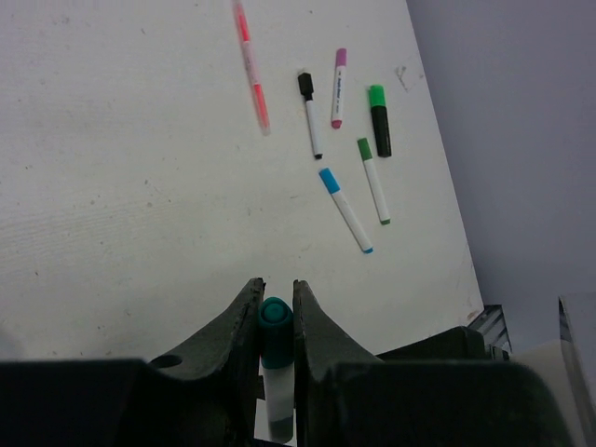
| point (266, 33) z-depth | 16.4 in |
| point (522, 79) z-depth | 24.0 in |
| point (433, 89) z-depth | 28.2 in |
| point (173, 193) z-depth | 12.3 in |
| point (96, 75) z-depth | 11.2 in |
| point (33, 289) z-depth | 9.4 in |
